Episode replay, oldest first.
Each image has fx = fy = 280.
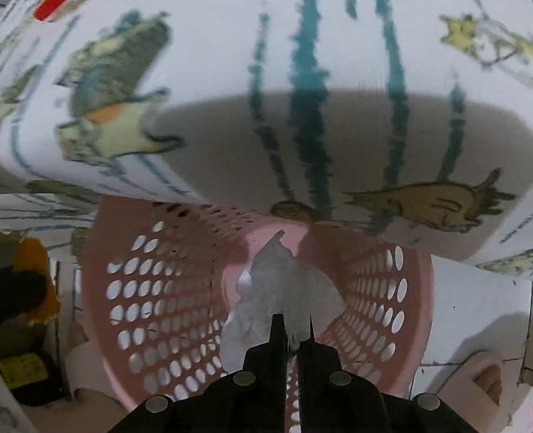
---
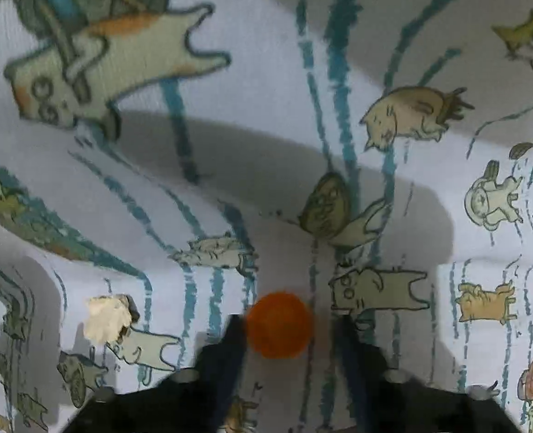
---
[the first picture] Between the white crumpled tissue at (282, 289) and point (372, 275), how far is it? approximately 13.5 cm
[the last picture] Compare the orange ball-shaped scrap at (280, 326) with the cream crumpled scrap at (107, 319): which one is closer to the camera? the orange ball-shaped scrap
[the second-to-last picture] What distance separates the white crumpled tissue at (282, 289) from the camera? approximately 12.7 cm
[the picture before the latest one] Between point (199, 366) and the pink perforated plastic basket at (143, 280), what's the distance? approximately 10.1 cm
